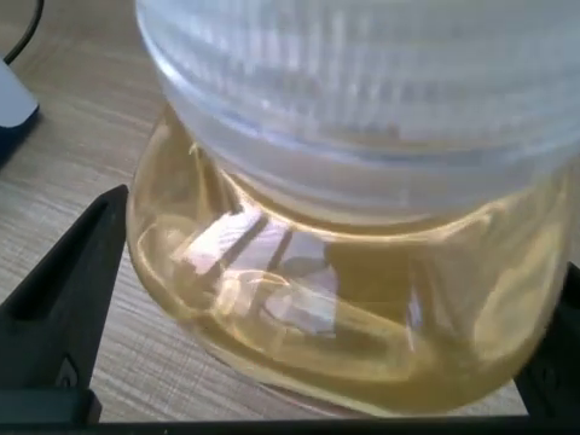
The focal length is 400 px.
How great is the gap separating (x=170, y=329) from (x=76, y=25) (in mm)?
279

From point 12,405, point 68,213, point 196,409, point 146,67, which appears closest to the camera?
point 12,405

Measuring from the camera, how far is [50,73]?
11.00 inches

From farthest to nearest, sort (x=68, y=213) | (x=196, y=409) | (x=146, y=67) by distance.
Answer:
(x=146, y=67) → (x=68, y=213) → (x=196, y=409)

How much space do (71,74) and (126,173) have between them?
11.2 cm

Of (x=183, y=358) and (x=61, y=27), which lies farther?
(x=61, y=27)

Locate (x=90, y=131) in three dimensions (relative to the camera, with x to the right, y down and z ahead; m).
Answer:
(-0.131, -0.057, 0.249)

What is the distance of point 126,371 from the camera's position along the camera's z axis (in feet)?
0.571

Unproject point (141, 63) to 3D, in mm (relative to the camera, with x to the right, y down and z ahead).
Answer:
(-109, -114, 285)

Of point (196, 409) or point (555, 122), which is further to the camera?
point (555, 122)

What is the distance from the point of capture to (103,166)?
0.768ft

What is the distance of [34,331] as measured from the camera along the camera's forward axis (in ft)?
0.224

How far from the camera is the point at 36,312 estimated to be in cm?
7.3

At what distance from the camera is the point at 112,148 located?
0.241m

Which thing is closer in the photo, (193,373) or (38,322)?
(38,322)

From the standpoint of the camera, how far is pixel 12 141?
235 mm

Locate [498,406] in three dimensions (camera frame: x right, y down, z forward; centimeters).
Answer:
(8.3, 7.6, 16.8)

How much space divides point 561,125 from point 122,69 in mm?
287

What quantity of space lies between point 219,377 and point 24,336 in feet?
0.386

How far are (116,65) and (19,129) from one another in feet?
0.279

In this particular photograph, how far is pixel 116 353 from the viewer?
0.178 metres

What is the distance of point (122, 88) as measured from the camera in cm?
27.0

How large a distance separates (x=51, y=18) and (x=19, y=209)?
20.1 centimetres
